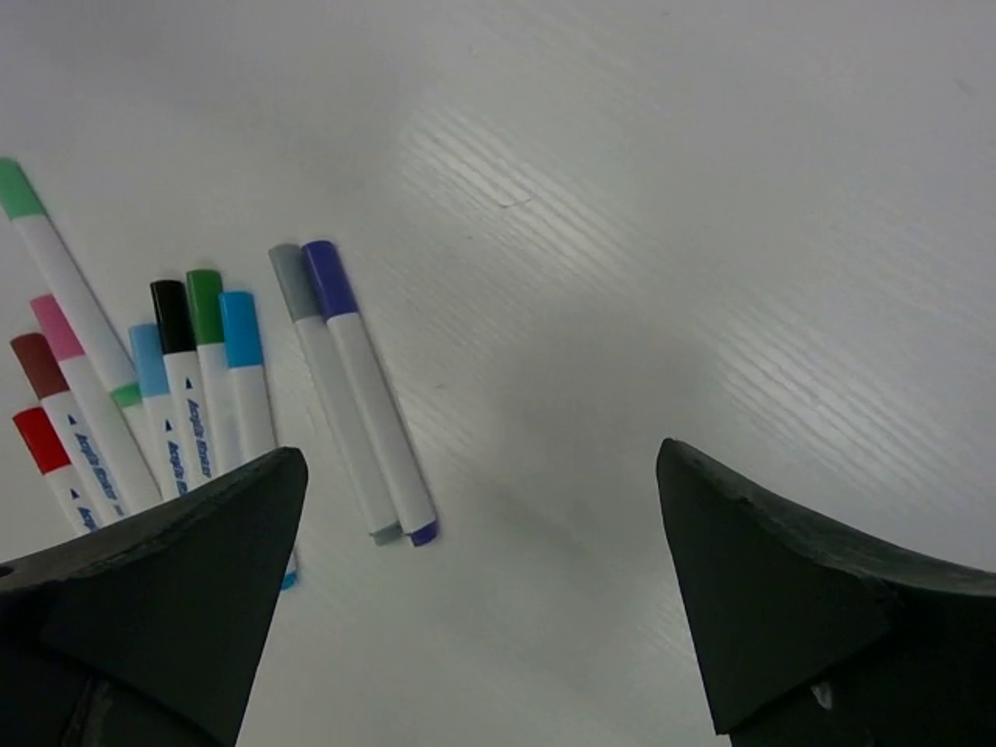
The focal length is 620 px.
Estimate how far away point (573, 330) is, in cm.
21.8
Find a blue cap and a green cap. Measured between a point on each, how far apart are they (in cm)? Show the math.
Blue cap: at (327, 273), depth ≈ 23.2 cm
Green cap: at (203, 280), depth ≈ 24.5 cm
Offset across the image ≈ 5.4 cm
Depth offset = 24.5 − 23.2 = 1.3 cm
Straight-line distance = √(offset across the image² + depth offset²) = √(5.4² + 1.3²) = 5.6 cm
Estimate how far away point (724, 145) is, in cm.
20.2
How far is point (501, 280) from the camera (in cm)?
22.2
